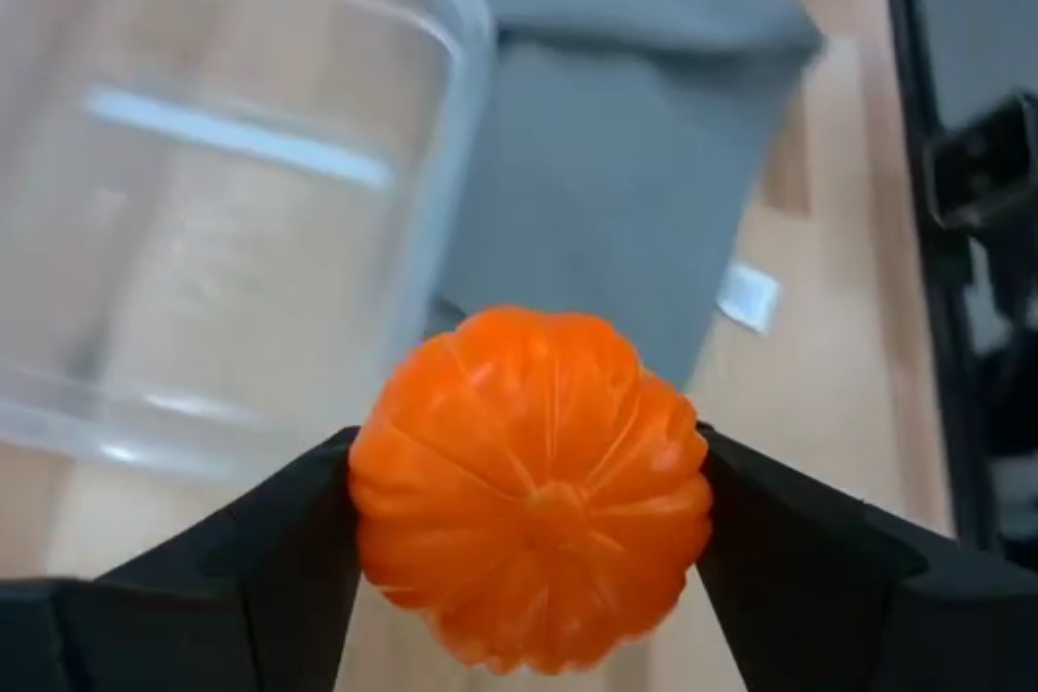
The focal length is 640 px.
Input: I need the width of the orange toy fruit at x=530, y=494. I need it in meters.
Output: I'd say 0.046 m.
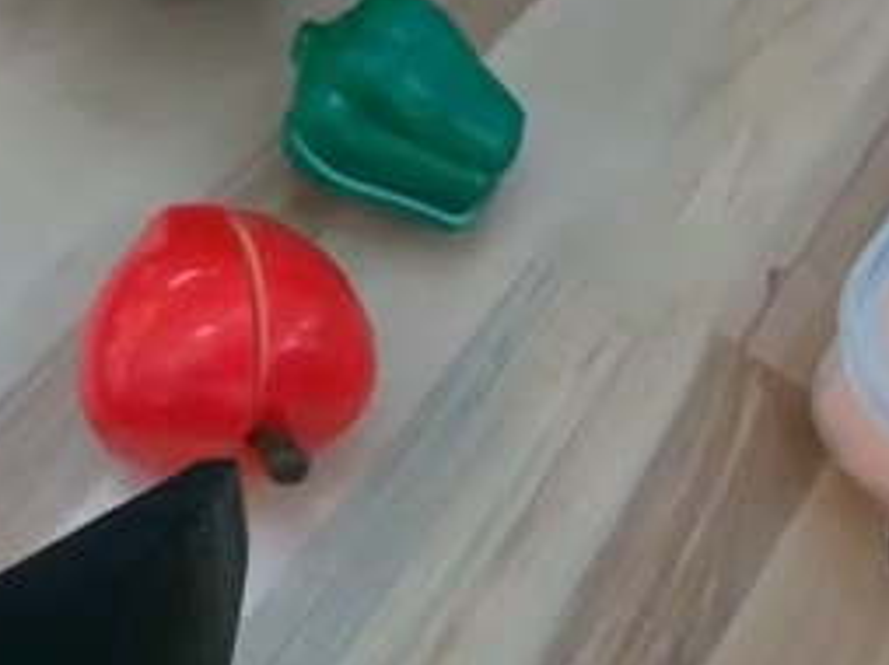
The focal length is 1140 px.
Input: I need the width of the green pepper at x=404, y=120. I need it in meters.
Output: I'd say 0.054 m.
